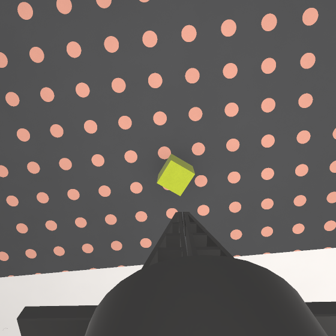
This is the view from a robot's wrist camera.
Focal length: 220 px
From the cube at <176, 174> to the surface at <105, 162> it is 7.3 centimeters.
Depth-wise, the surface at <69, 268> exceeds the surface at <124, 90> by 5.7 centimeters.
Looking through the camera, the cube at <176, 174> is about 19.6 centimeters away.
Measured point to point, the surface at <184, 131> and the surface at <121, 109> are 6.1 centimeters apart.
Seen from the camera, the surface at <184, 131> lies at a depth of 21.0 centimeters.
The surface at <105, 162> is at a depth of 22.0 centimeters.
